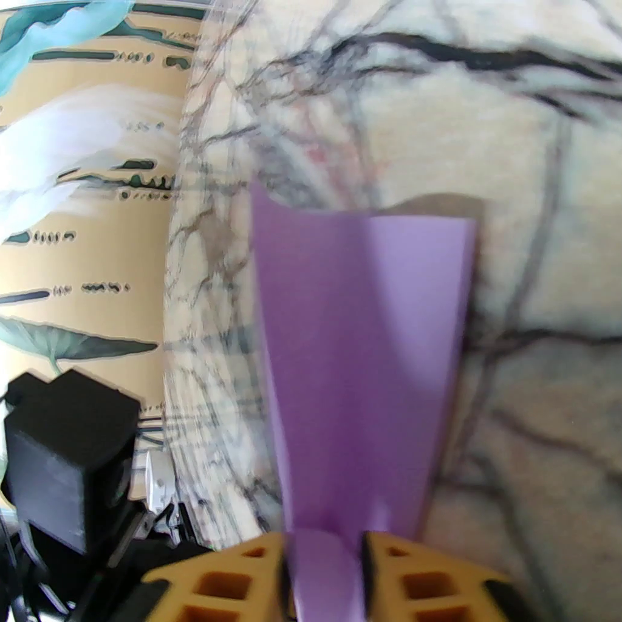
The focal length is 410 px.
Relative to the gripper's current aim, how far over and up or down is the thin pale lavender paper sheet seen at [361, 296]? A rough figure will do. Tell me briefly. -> Move the gripper 1 cm right and 4 cm up.
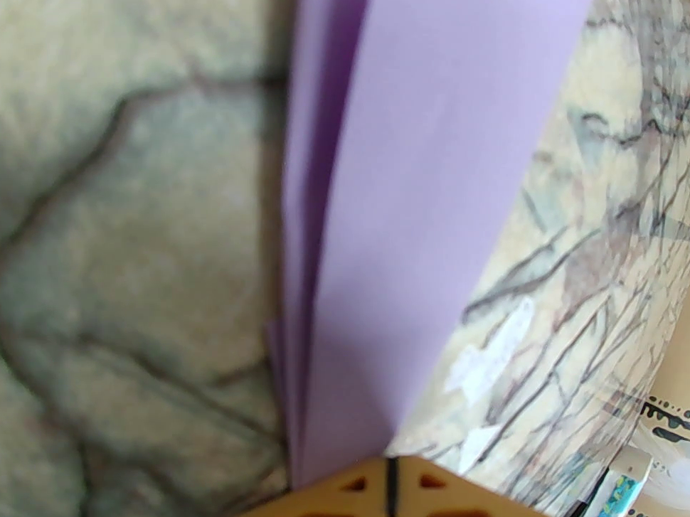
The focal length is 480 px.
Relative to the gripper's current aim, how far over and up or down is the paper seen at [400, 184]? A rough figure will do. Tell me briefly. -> Move the gripper 1 cm right and 6 cm up.
